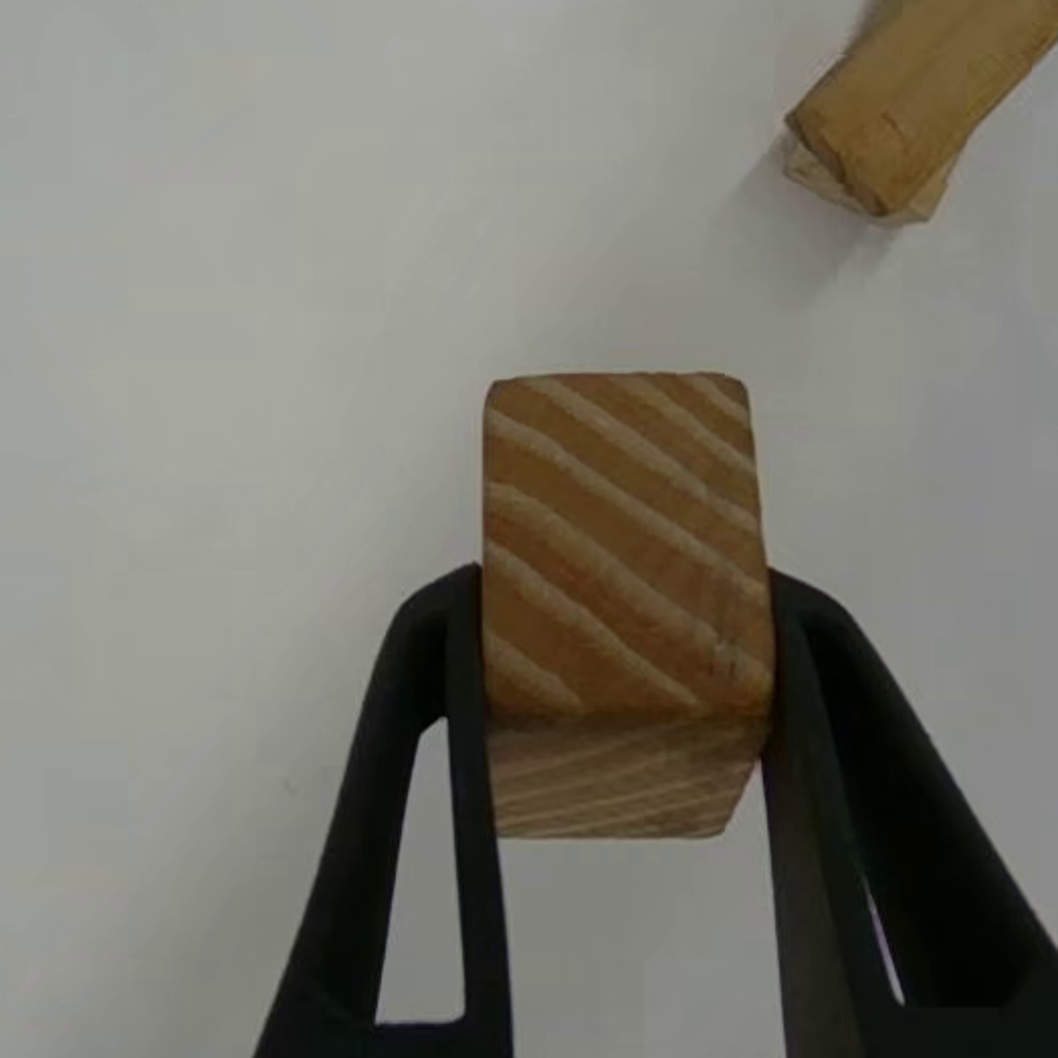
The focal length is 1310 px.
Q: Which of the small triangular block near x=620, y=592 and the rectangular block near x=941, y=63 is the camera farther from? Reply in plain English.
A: Seen from the camera, of the small triangular block near x=620, y=592 and the rectangular block near x=941, y=63 the further one is the rectangular block.
